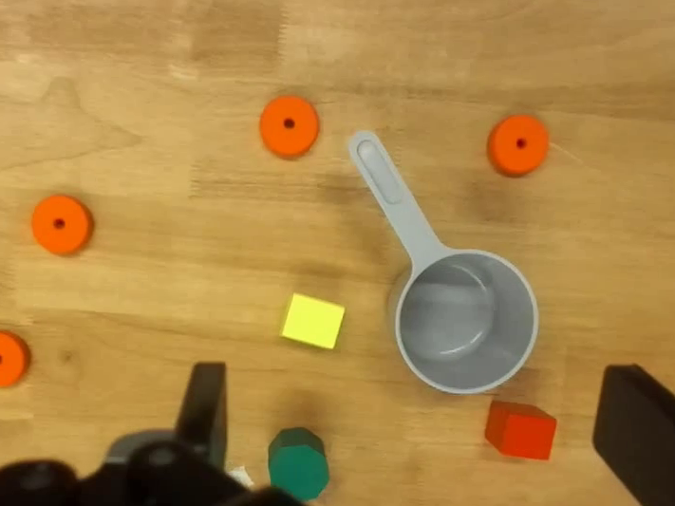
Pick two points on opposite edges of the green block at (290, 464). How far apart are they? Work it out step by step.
Physical span ≈ 3.7 cm
Opposite edges: (269, 464), (328, 464)
Span in pixels = 328 - 269 = 59 px
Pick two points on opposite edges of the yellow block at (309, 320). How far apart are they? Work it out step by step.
Physical span ≈ 3.5 cm
Opposite edges: (286, 314), (339, 328)
Span in pixels = √((339 - 286)² + (328 - 314)²) = 55 px
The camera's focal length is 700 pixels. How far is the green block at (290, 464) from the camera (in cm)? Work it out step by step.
Depth = focal length × physical span / span in pixels = 700 × 3.7 / 59 = 43.9 cm
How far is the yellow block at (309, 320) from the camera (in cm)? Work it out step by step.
Depth = focal length × physical span / span in pixels = 700 × 3.5 / 55 = 44.5 cm
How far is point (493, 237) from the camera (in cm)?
46.4
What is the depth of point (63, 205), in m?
0.438
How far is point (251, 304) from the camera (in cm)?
46.2
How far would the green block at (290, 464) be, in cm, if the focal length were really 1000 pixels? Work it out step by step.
Depth = focal length × physical span / span in pixels = 1000 × 3.7 / 59 = 62.7 cm
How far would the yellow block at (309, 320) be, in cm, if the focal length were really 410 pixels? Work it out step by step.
Depth = focal length × physical span / span in pixels = 410 × 3.5 / 55 = 26.1 cm
